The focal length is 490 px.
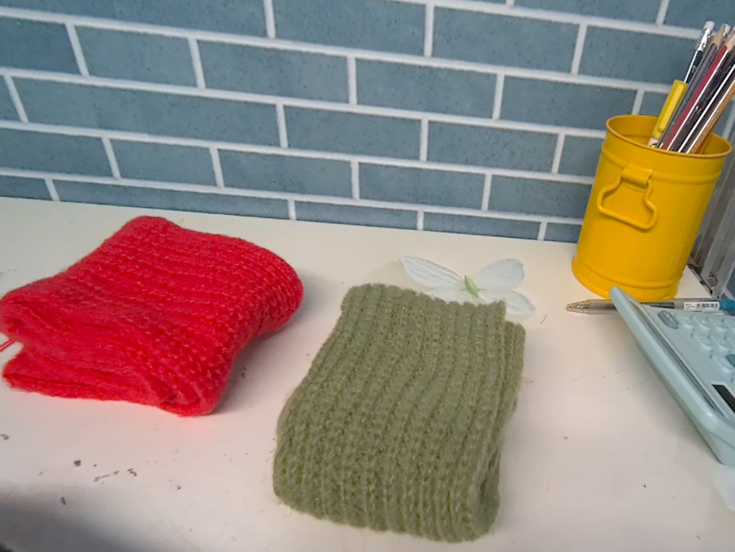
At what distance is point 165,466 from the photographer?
0.256 meters

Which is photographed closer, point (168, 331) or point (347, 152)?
point (168, 331)

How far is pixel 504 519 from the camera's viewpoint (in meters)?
0.222

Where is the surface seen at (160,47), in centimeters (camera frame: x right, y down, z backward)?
(-16.2, -17.2, -45.9)

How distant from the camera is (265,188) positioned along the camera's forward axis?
19.71 inches

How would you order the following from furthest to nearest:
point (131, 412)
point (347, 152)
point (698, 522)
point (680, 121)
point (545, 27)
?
1. point (347, 152)
2. point (545, 27)
3. point (680, 121)
4. point (131, 412)
5. point (698, 522)

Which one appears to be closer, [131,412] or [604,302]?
[131,412]

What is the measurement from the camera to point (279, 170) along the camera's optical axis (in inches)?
19.32

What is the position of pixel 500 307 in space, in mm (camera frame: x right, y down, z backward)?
(79, 18, -277)

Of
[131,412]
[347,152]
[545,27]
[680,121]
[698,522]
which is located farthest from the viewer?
[347,152]

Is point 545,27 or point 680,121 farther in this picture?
point 545,27

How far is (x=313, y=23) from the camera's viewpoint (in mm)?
429

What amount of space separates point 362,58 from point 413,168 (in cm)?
9.5

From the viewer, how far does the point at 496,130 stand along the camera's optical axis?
1.460ft

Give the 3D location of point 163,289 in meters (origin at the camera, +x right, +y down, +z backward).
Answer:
(-0.109, 0.009, -0.300)

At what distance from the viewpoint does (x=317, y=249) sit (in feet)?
1.439

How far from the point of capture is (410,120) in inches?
17.78

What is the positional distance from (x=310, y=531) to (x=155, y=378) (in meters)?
0.106

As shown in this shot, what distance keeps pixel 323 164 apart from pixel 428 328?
0.847 feet

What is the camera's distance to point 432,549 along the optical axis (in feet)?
0.696

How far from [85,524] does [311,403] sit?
4.23 inches

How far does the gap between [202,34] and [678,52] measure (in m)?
0.399

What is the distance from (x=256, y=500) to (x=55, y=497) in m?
0.087
